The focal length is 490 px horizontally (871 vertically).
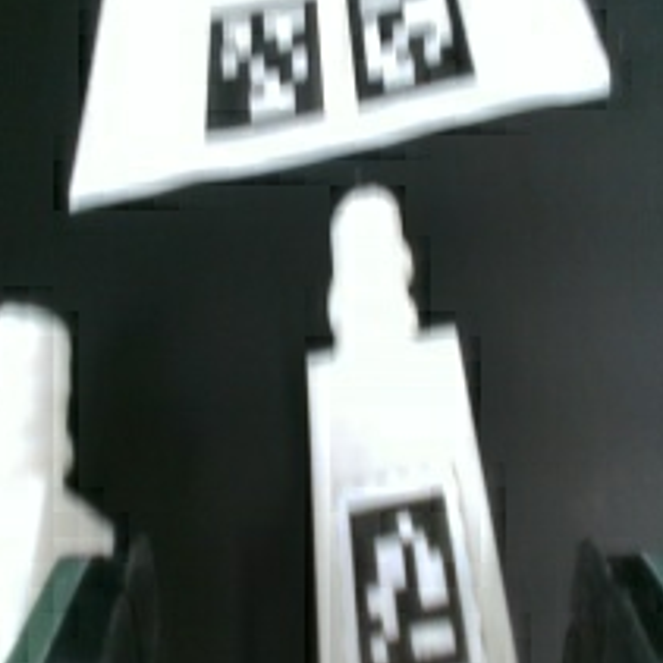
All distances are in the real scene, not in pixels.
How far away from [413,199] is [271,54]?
0.078m

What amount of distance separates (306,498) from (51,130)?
14.9 centimetres

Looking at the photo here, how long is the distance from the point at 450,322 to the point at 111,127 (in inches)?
5.70

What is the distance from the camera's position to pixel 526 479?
0.137 metres

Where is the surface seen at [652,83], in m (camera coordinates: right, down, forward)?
(0.122, -0.053, 0.189)

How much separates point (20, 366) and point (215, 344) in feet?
0.179

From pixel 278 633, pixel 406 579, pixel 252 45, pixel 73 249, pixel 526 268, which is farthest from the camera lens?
pixel 252 45

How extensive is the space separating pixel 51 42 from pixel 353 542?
0.701ft

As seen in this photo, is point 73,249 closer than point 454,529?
No

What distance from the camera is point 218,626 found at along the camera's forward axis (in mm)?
129

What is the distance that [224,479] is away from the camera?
14.4 cm

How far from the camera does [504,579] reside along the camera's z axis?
0.127 m

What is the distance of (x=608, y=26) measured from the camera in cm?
20.3

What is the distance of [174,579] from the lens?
135 millimetres

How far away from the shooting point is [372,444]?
106mm

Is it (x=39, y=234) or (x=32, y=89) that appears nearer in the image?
(x=39, y=234)

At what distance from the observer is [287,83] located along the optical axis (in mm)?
207

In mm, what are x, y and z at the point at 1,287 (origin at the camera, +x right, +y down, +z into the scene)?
(-118, -9, 179)

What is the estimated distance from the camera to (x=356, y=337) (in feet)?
0.396

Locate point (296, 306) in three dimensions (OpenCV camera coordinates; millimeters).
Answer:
(-12, -5, 165)

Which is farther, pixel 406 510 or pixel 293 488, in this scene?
pixel 293 488

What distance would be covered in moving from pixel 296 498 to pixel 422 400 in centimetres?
4.7

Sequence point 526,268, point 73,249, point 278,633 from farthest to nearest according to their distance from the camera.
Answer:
1. point 73,249
2. point 526,268
3. point 278,633
